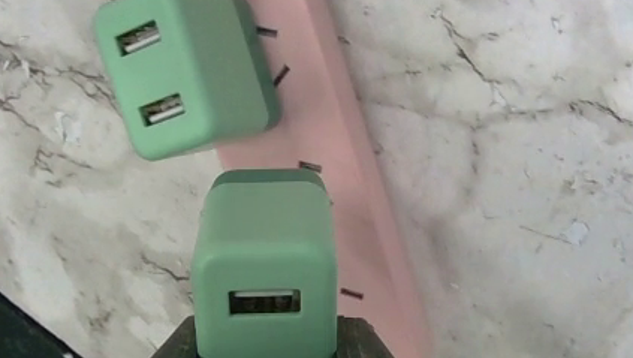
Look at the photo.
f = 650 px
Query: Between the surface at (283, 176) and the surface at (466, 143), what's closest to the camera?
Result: surface at (283, 176)
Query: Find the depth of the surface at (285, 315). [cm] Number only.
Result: 11.3
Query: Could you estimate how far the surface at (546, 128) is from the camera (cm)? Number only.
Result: 20.3
